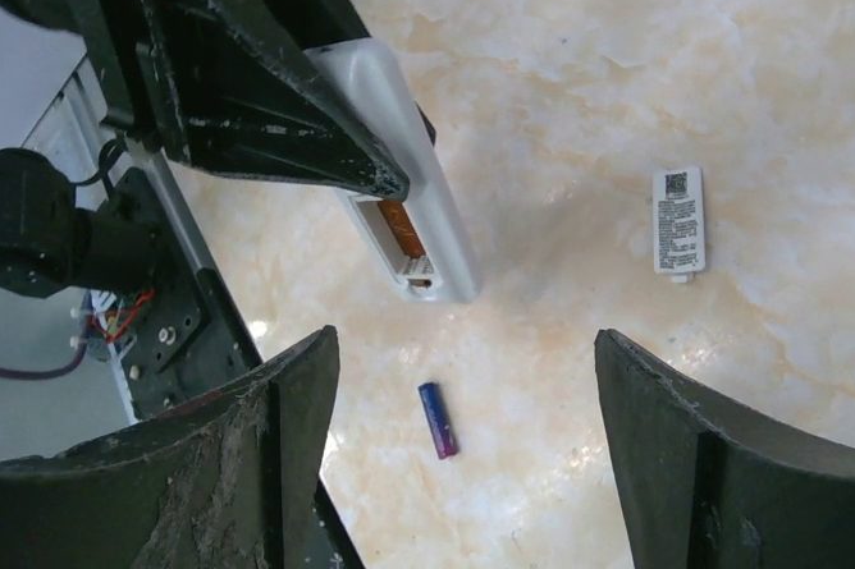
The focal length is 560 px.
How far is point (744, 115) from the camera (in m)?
0.275
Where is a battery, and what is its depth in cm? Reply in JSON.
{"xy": [429, 390], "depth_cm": 32.0}
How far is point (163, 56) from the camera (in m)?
0.165
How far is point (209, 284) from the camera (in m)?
0.439
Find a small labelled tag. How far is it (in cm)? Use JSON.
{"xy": [677, 184], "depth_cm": 28.2}
